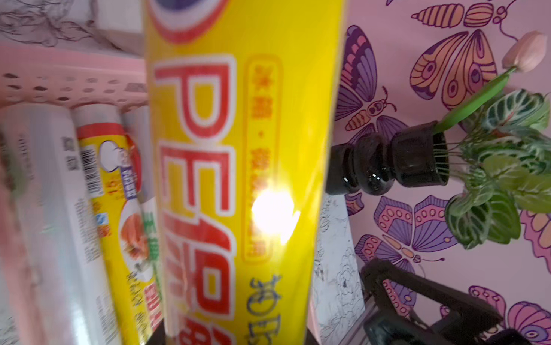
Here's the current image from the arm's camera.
farther target (the point at x=1, y=288, the point at x=432, y=90): The point at x=432, y=90
proximity winner the point at x=4, y=255 vs the point at x=395, y=122: The point at x=4, y=255
camera range to the point at x=36, y=270: 14 cm
